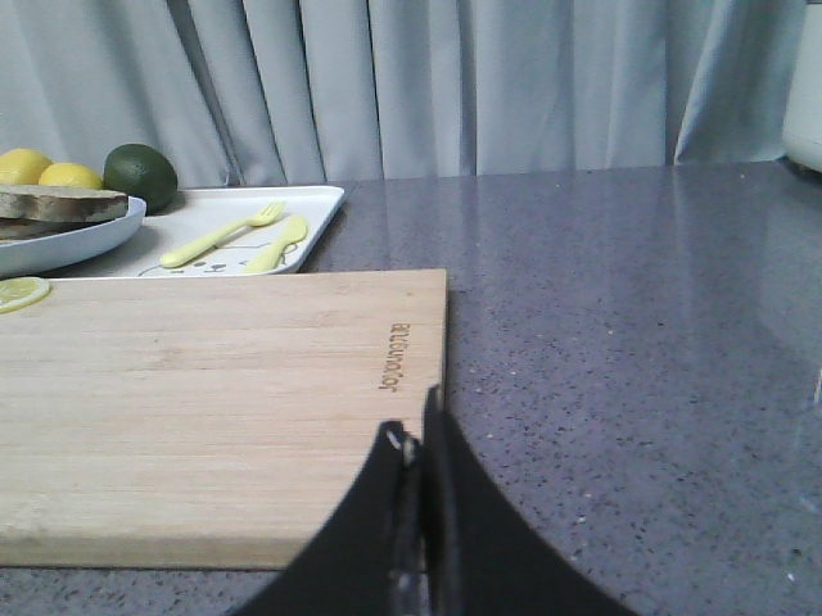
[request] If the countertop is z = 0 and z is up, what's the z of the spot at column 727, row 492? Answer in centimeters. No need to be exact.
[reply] 0
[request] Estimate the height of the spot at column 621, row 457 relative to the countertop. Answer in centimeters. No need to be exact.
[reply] 0
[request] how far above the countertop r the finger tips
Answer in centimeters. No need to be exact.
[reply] 9
